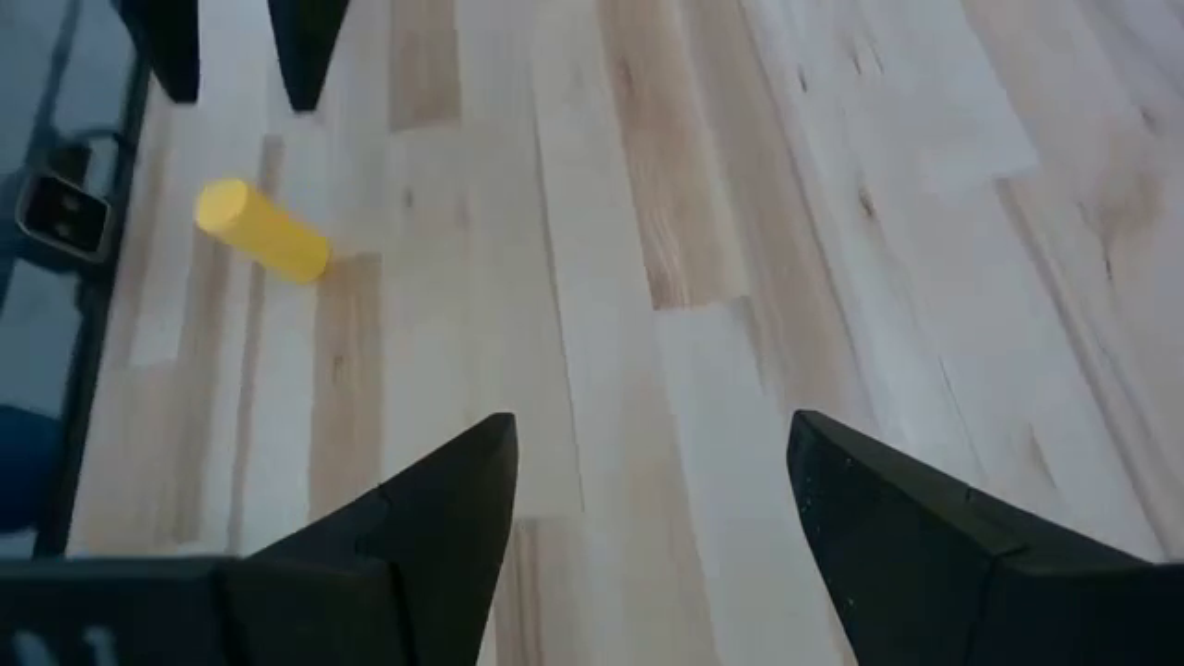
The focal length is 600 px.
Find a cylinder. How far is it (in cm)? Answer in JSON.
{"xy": [263, 234], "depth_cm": 28.9}
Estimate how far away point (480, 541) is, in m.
0.085
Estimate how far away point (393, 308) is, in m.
0.309
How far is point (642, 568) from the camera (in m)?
0.238
